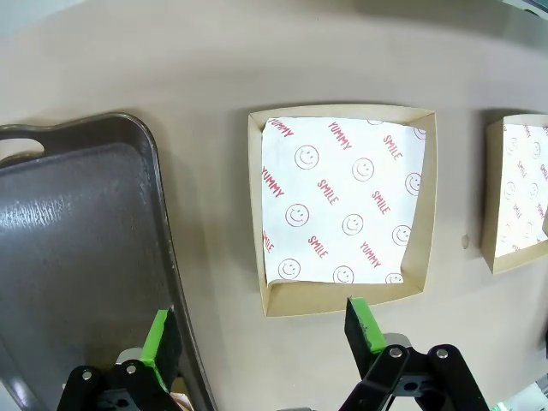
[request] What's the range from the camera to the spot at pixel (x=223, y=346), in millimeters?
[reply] Approximately 263 millimeters
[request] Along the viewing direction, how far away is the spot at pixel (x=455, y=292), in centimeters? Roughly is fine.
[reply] Approximately 27 centimeters
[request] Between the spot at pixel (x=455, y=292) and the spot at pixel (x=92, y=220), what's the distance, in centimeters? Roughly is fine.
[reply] Approximately 35 centimeters
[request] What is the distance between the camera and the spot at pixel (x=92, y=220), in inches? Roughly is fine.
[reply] Approximately 9 inches
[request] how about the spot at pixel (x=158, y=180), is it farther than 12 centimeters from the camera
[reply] Yep
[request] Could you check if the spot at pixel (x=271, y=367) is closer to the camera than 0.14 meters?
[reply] Nope
